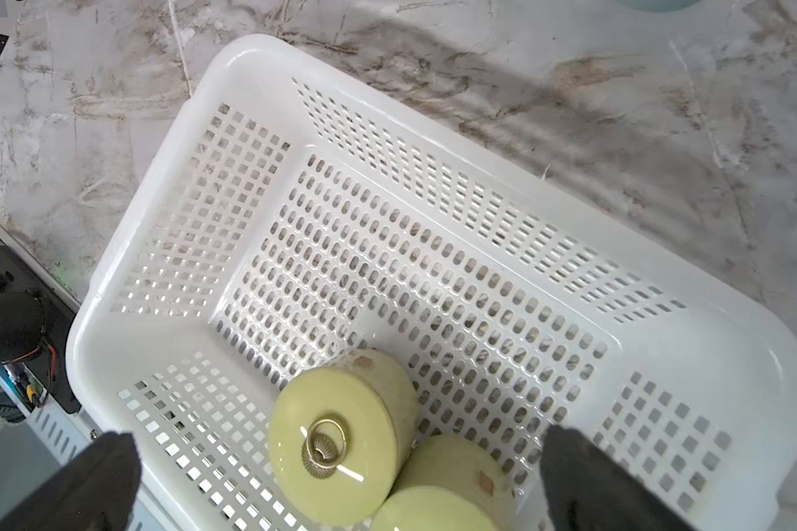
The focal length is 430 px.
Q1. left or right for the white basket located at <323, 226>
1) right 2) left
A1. 2

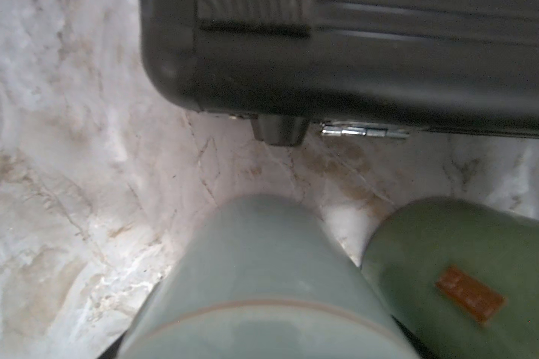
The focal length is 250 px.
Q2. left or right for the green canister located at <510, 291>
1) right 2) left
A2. 1

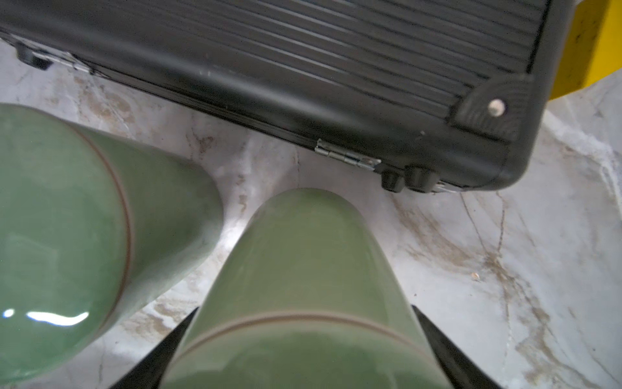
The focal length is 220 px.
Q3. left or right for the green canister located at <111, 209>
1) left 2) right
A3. 1

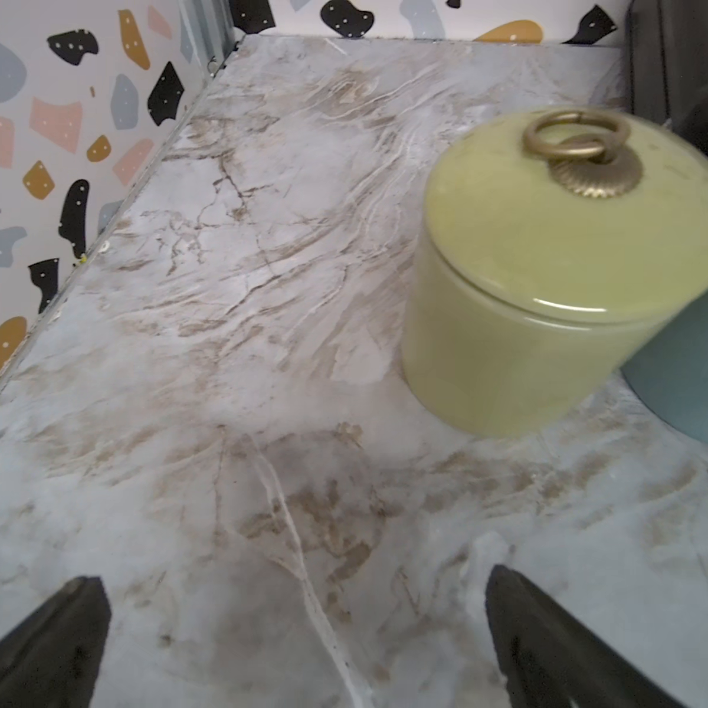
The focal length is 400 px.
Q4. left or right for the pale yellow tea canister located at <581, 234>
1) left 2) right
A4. 2

